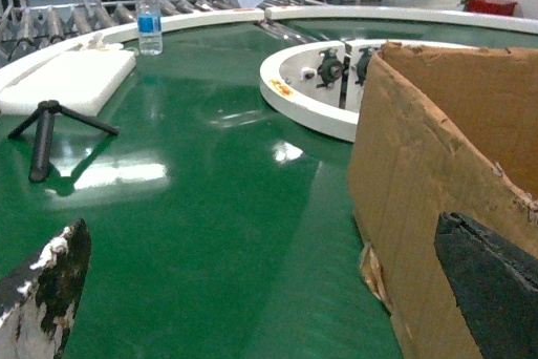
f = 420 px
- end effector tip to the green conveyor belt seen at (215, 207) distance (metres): 0.435
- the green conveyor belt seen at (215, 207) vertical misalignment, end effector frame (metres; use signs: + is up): -0.276
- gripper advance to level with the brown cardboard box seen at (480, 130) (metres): 0.319
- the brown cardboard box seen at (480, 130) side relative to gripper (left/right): right
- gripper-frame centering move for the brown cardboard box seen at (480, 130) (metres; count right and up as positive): [0.262, -0.157]
